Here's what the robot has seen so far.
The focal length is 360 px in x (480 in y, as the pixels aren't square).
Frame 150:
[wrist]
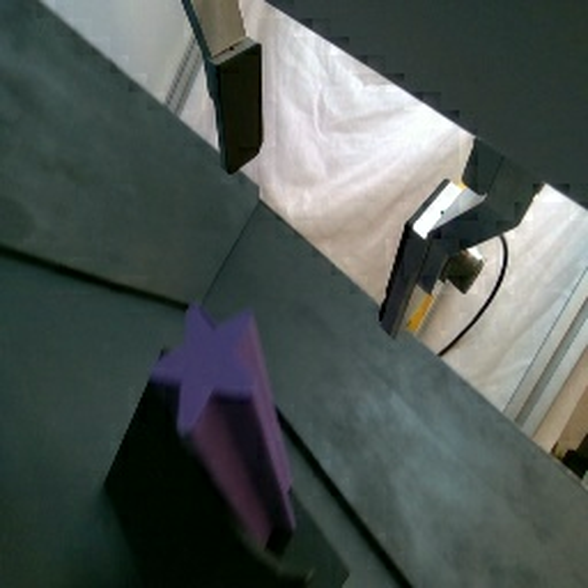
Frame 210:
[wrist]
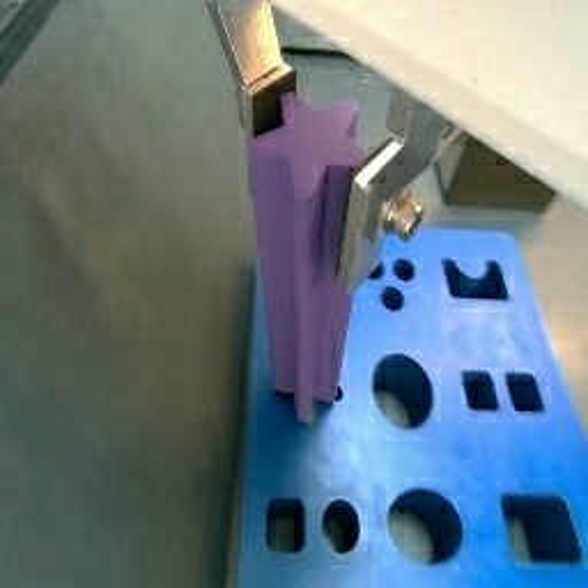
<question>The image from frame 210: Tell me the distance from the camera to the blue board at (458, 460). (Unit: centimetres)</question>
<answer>23.2</answer>
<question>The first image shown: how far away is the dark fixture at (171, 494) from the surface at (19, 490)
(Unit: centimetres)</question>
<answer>7.6</answer>
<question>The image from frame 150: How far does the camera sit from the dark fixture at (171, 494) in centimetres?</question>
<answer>18.8</answer>
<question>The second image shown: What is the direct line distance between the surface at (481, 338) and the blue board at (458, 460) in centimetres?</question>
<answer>7.9</answer>
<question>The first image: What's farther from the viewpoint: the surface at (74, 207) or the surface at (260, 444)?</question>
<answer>surface at (74, 207)</answer>
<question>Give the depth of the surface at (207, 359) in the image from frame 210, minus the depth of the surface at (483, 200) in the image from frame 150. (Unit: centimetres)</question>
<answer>17.6</answer>
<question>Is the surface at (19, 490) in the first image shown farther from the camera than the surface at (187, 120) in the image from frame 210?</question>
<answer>no</answer>
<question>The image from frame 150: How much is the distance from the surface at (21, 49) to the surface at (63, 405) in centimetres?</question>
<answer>28.1</answer>
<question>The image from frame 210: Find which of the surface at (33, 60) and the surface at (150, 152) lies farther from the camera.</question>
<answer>surface at (150, 152)</answer>
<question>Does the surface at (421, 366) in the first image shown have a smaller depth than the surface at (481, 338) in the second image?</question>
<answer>no</answer>
